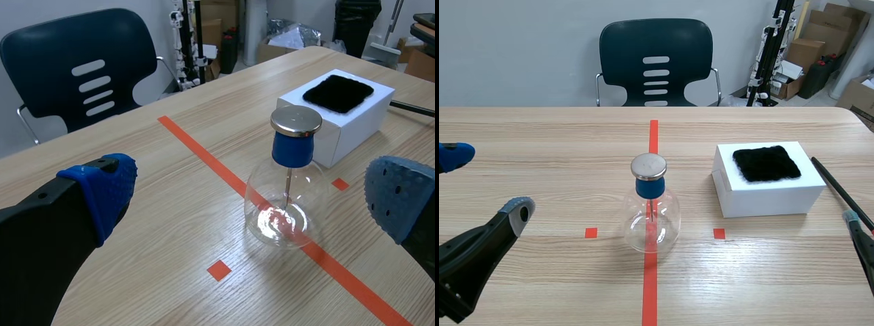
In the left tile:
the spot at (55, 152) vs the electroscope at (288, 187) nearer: electroscope at (288, 187)
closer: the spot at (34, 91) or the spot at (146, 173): spot at (146, 173)
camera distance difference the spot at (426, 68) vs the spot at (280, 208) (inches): 22.4
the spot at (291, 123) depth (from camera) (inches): 10.1
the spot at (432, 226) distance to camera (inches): 3.1
